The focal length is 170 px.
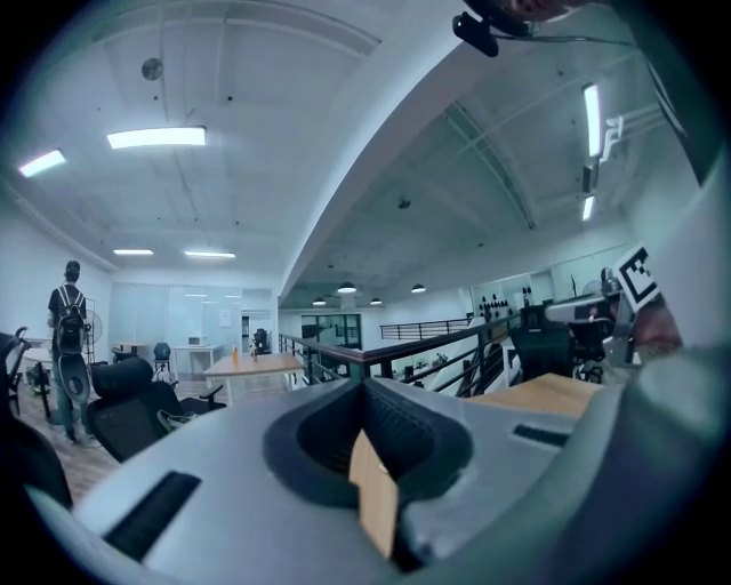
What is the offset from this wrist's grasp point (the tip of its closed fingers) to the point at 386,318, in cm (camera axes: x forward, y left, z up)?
(687.6, -91.8, -104.2)

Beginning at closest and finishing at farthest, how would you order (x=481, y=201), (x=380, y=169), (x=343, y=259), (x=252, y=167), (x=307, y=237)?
(x=380, y=169) → (x=307, y=237) → (x=252, y=167) → (x=481, y=201) → (x=343, y=259)

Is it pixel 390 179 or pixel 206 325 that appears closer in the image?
pixel 390 179

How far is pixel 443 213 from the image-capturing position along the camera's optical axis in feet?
11.98

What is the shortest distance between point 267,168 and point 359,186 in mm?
2185

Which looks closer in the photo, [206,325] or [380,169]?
[380,169]

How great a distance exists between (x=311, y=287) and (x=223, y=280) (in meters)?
3.11

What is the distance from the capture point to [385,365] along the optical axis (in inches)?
37.95

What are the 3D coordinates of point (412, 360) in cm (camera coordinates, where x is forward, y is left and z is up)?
(944.1, -284.1, -401.9)

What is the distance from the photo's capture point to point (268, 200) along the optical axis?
2.90 meters

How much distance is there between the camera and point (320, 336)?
6.31 meters

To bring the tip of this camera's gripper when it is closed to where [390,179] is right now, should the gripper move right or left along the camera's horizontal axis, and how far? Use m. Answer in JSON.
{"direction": "right", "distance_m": 0.447}

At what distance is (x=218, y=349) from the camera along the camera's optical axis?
352.3cm

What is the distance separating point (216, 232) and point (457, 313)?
7684 mm

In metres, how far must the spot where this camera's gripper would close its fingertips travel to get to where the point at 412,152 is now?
3.05

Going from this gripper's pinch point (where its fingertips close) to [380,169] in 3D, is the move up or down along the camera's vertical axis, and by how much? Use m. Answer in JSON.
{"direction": "up", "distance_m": 0.864}

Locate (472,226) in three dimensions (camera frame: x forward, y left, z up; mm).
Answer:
(4227, -3048, 1831)

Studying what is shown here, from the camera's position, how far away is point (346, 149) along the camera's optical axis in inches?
44.18

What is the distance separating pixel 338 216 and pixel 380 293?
5.75m

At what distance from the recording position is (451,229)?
4332 mm

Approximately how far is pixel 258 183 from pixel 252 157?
0.57 meters

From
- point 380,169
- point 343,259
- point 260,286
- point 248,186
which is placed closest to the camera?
point 380,169

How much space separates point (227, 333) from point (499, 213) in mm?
7743

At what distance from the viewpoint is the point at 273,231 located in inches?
155.80

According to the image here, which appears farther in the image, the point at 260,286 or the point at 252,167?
the point at 260,286

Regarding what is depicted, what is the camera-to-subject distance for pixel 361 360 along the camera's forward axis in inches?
34.84

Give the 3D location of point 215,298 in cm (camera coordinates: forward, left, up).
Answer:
(377.7, 398.4, -19.2)
